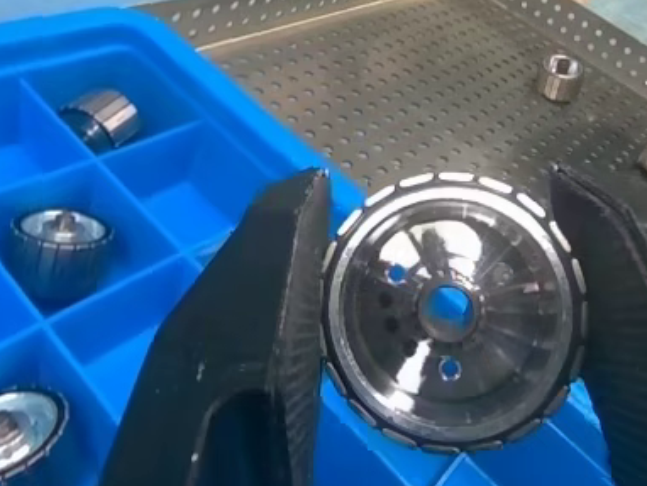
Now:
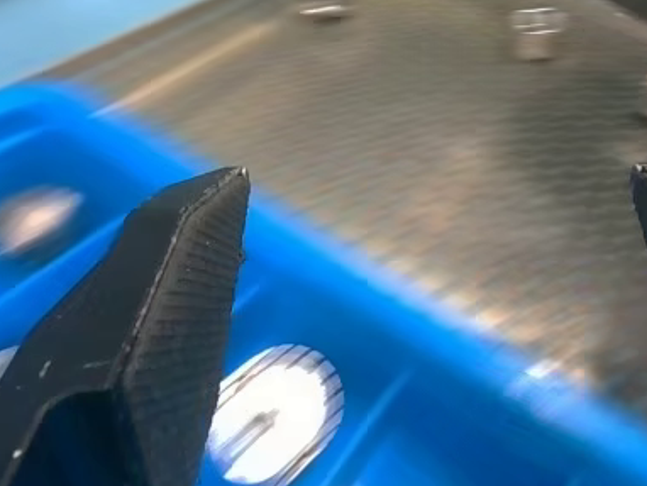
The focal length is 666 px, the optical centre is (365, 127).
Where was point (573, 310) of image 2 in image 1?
hidden
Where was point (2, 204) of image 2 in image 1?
[90, 96]
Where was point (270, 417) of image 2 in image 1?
hidden
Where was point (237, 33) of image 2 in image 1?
[297, 17]
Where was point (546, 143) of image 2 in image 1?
[548, 168]
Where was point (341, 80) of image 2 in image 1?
[379, 77]
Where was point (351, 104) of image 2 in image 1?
[384, 98]
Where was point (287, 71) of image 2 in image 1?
[334, 59]
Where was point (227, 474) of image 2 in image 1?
hidden
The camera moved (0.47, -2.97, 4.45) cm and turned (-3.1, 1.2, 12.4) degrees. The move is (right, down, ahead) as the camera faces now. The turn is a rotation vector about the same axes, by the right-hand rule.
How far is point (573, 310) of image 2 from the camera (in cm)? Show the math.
Same point in image 1: hidden, so can't triangulate
Depth ≈ 28.0 cm
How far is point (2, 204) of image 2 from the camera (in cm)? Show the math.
Same point in image 1: (90, 96)
Lens distortion: small
Without the rotation = (90, 96) rotated by (3.1, -1.2, -12.4) degrees = (69, 122)
Disparity in y = 122 - 204 = -82 px
Pixels from centre = 122 - 127 = -5 px
Depth = (focal length * move down - pixels from centre * move ahead) / disparity = (666 * (-2.97) - (-5) * 4.45) / (-82) = (-1978.02 - (-22.25)) / (-82) = -1955.77 / (-82) = 23.9 cm
